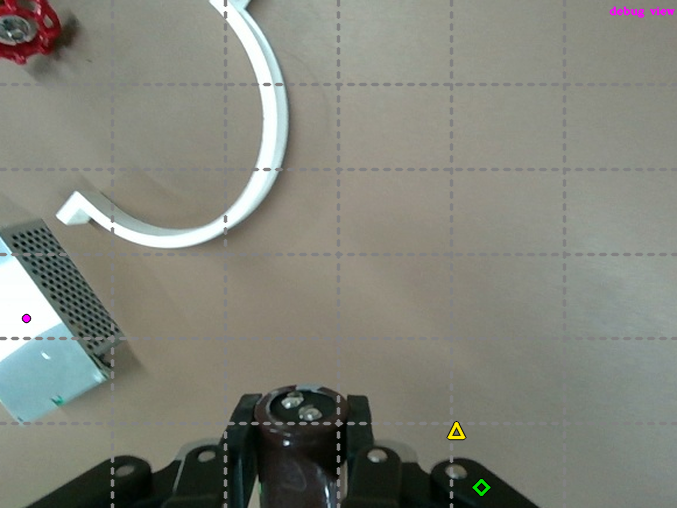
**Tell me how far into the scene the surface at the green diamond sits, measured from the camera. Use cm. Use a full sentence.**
From the look of it, the surface at the green diamond is 10.2 centimetres from the camera.

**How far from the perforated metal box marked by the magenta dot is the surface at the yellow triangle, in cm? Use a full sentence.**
The distance of the surface at the yellow triangle from the perforated metal box marked by the magenta dot is about 31.2 centimetres.

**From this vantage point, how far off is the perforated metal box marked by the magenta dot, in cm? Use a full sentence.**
The estimated depth of the perforated metal box marked by the magenta dot from the camera is 30.7 centimetres.

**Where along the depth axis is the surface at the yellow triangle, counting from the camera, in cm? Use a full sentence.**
The surface at the yellow triangle appears at a camera distance of 31.8 centimetres.

